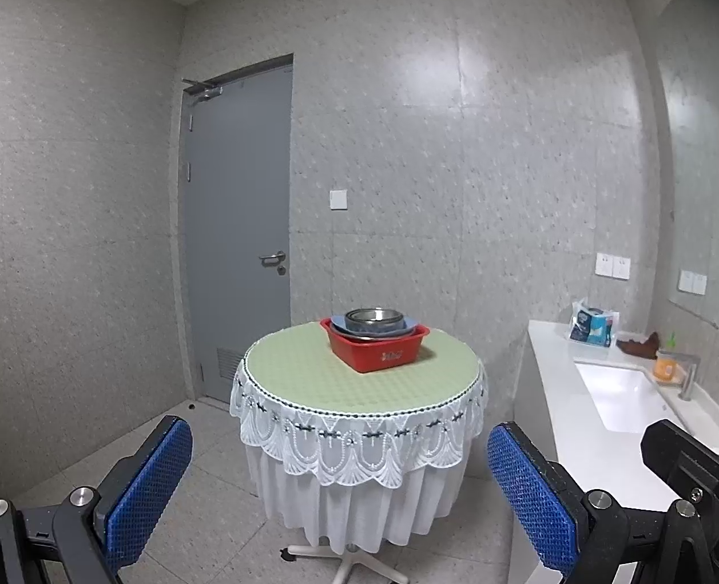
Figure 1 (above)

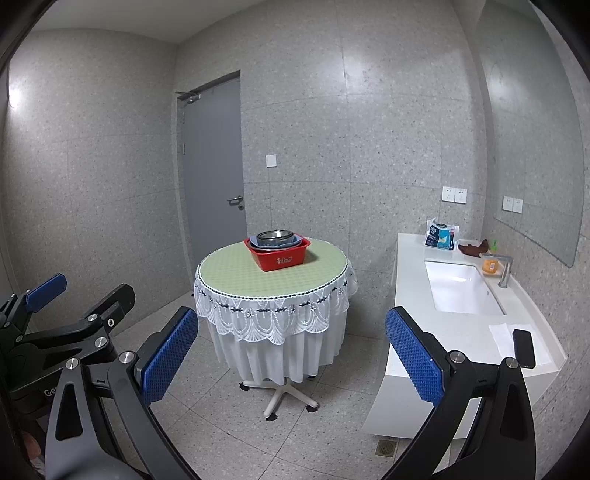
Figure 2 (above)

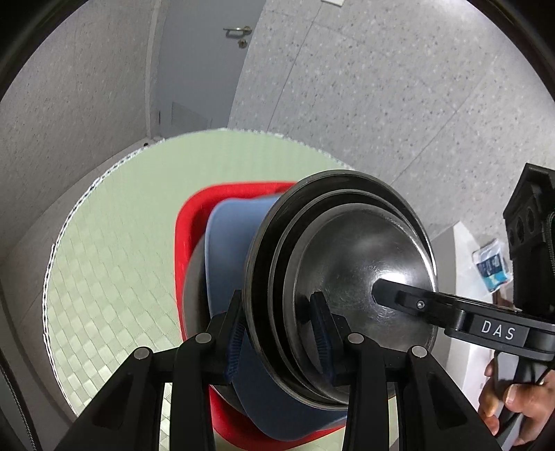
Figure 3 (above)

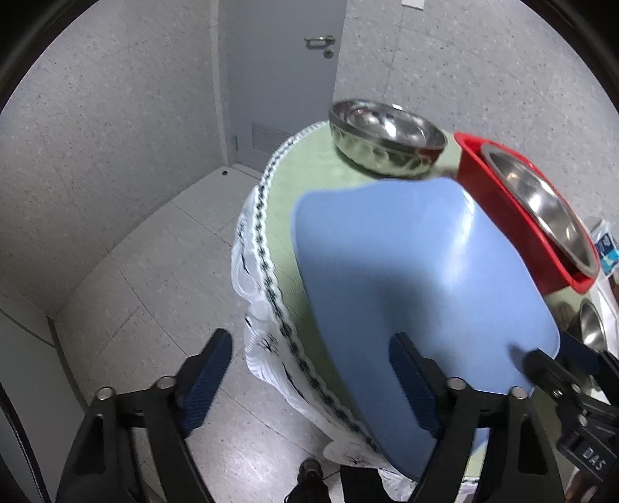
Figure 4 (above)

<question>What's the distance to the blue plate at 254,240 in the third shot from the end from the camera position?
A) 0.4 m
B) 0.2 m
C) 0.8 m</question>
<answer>C)</answer>
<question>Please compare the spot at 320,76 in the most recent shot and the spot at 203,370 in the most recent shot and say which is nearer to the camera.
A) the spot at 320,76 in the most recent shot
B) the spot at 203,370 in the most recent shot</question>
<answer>B)</answer>
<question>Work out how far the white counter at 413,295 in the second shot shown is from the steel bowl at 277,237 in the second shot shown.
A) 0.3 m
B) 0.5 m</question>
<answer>B)</answer>
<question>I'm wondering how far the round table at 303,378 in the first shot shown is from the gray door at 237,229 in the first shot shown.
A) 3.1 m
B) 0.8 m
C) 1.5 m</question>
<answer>C)</answer>
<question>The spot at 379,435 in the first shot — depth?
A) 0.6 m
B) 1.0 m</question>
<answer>A)</answer>
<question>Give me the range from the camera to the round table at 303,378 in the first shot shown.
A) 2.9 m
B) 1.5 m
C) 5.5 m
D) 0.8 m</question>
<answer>D)</answer>
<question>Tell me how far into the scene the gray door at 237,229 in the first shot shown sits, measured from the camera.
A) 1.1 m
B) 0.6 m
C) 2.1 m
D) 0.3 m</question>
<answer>C)</answer>
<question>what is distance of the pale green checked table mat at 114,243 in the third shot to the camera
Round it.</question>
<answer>0.2 m</answer>
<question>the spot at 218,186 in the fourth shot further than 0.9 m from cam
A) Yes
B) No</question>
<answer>A)</answer>
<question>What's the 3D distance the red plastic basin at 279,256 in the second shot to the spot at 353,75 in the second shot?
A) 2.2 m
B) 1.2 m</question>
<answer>B)</answer>
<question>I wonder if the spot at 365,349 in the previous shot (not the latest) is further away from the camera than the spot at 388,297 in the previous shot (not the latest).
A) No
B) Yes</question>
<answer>A)</answer>
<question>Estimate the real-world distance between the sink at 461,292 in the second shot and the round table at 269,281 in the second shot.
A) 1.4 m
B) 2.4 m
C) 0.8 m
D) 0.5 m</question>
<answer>C)</answer>
